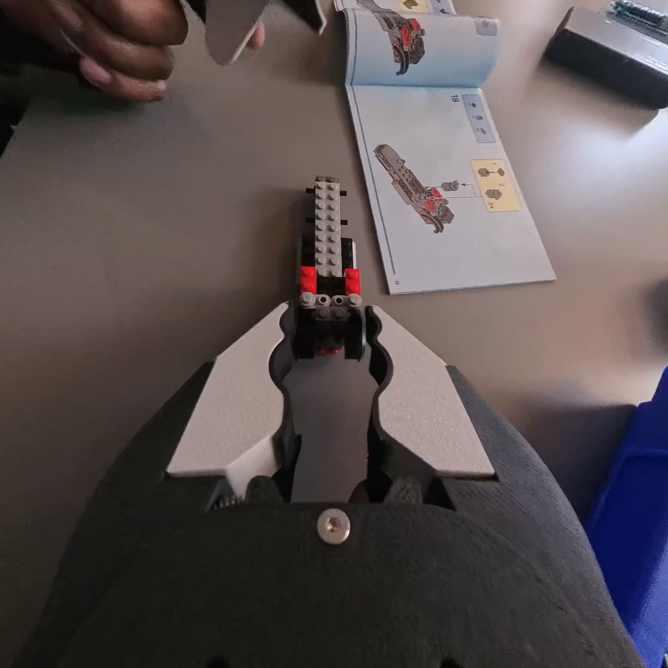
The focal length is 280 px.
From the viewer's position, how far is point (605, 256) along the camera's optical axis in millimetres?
215

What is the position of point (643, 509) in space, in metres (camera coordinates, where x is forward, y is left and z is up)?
(0.117, -0.129, -0.073)

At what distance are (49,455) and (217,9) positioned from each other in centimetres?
25.7

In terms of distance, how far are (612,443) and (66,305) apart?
0.332 metres

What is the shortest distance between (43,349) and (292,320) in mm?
139

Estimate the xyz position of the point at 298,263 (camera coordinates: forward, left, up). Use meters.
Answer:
(0.173, 0.022, 0.043)

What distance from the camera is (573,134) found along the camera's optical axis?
0.832ft

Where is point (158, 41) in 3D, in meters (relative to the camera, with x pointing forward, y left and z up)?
(0.168, 0.105, 0.176)

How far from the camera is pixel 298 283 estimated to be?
0.554 ft

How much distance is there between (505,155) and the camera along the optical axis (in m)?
0.235

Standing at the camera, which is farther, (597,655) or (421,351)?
(421,351)

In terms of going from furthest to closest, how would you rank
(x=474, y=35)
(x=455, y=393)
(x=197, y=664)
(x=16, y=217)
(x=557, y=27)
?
(x=557, y=27) → (x=474, y=35) → (x=16, y=217) → (x=455, y=393) → (x=197, y=664)

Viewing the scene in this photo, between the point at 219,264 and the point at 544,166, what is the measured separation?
27.6 centimetres

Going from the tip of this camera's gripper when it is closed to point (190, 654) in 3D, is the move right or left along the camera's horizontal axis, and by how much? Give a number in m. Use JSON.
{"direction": "left", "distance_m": 0.018}

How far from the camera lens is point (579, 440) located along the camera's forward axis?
0.169m

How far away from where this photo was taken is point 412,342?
0.107 m

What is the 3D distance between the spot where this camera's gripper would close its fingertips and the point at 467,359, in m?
0.094

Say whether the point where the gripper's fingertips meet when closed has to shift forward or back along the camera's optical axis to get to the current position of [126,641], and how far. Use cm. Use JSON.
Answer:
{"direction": "back", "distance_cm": 11.5}

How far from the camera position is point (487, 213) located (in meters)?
0.214

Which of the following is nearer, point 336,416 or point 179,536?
point 179,536

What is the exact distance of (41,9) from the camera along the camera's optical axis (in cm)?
16.7

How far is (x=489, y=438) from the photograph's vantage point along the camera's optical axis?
0.072 m

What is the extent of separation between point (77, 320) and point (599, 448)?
31.4cm

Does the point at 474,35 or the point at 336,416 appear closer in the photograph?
the point at 336,416

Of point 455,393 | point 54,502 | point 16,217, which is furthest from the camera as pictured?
point 16,217

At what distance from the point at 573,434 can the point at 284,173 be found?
0.256 metres

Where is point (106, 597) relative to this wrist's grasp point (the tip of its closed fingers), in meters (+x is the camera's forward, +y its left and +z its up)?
(-0.111, 0.032, -0.054)
